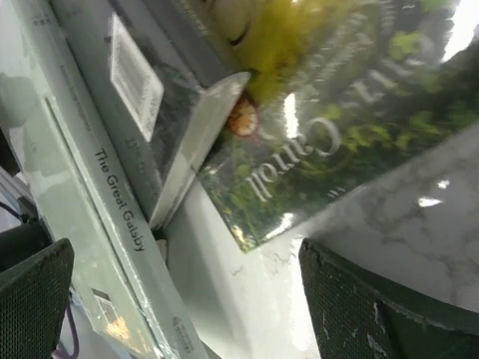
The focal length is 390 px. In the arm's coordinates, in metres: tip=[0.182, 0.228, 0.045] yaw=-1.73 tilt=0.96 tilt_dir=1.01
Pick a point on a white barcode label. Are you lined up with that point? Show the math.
White barcode label: pixel (137, 84)
Spot straight below the gripper: (245, 216)
Gap right in the image ~ -0.024 m
Gap up in the image ~ 0.057 m
Image right, in the arm's axes = (cos(yaw), sin(yaw)) = (cos(-1.73), sin(-1.73)) = (-0.159, -0.987)
Image up, in the arm's axes = (-sin(yaw), cos(yaw)) = (0.987, -0.159)
Move = gap right * image right + gap up * image up = -0.024 * (-0.159, -0.987) + 0.057 * (0.987, -0.159) = (0.060, 0.015) m
New position = tip + move = (0.182, 0.228) + (0.060, 0.015) = (0.242, 0.243) m
Distance to move = sqrt(0.060**2 + 0.015**2) = 0.062 m
Lined up (within 0.02 m)? 0.062 >= 0.02, so no
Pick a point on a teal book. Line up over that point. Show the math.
Teal book: pixel (46, 112)
Spot straight below the gripper: (245, 216)
Gap right in the image ~ -0.102 m
Gap up in the image ~ 0.027 m
Image right, in the arm's axes = (cos(yaw), sin(yaw)) = (cos(-1.73), sin(-1.73)) = (-0.159, -0.987)
Image up, in the arm's axes = (-sin(yaw), cos(yaw)) = (0.987, -0.159)
Move = gap right * image right + gap up * image up = -0.102 * (-0.159, -0.987) + 0.027 * (0.987, -0.159) = (0.043, 0.096) m
New position = tip + move = (0.182, 0.228) + (0.043, 0.096) = (0.225, 0.324) m
Distance to move = sqrt(0.043**2 + 0.096**2) = 0.105 m
Lined up to begin with (within 0.02 m)? 0.105 >= 0.02, so no
